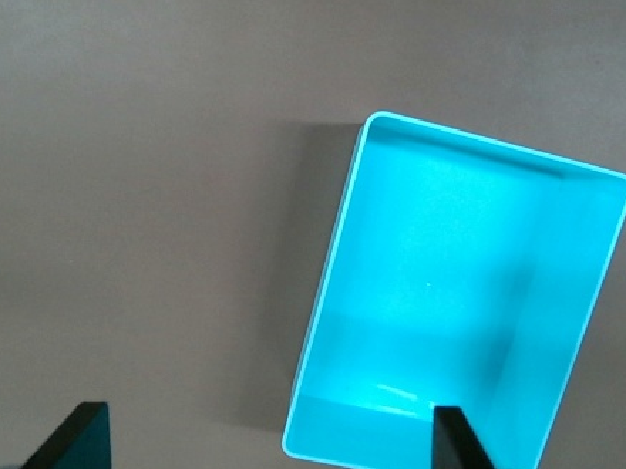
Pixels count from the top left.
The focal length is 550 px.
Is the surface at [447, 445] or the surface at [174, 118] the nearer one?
The surface at [447, 445] is nearer the lens.
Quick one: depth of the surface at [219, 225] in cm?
It's roughly 56.4 cm from the lens.
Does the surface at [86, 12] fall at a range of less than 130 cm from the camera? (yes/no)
Yes
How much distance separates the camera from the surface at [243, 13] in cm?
52.1 cm or so.
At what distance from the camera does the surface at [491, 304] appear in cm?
Roughly 59.5 cm from the viewpoint.
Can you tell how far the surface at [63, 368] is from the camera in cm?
It's roughly 59.0 cm from the lens.
